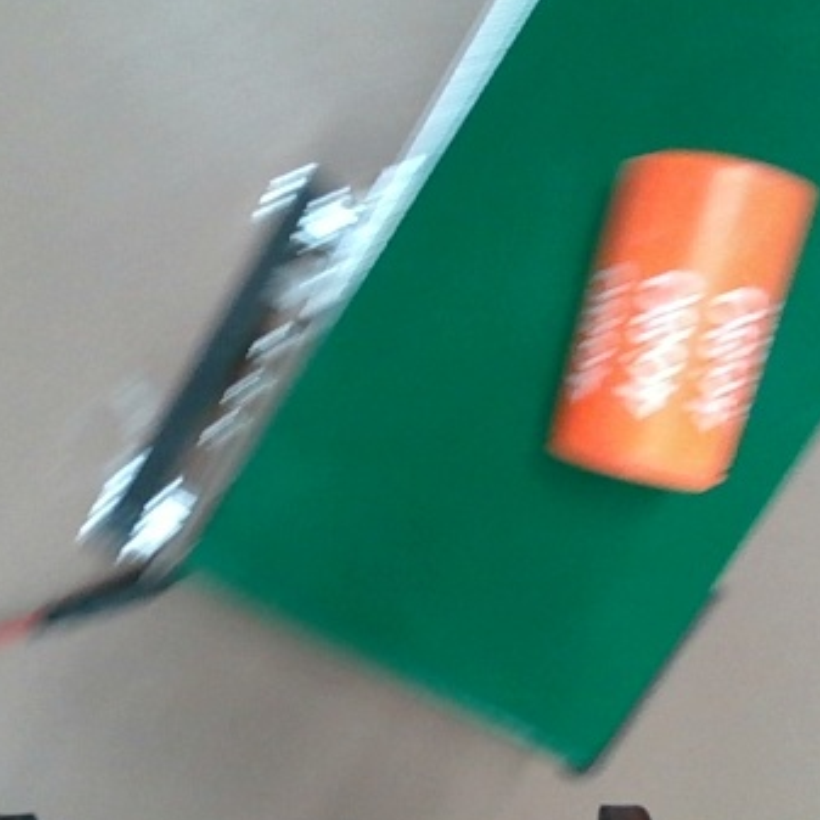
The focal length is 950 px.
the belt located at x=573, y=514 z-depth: 28.3cm
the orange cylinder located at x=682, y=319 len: 8.8cm
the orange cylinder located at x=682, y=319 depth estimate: 24.9cm
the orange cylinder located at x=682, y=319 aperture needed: 5.1cm
